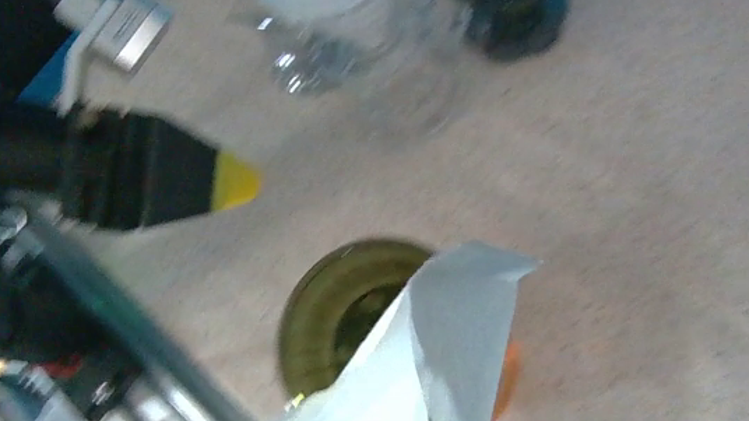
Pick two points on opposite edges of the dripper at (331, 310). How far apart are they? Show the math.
Physical size ≈ 9.3 cm
Opposite edges: (279, 378), (388, 238)
Apparent size = √((388 − 279)² + (378 − 238)²) = 177 px
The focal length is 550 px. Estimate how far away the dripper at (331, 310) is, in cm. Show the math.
Distance from the camera = focal length × physical size / apparent size = 550 × 9.3 / 177 = 28.9 cm
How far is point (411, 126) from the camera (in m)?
0.497
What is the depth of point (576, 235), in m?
0.428
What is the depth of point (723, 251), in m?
0.396
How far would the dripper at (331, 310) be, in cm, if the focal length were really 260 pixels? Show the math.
Distance from the camera = focal length × physical size / apparent size = 260 × 9.3 / 177 = 13.7 cm
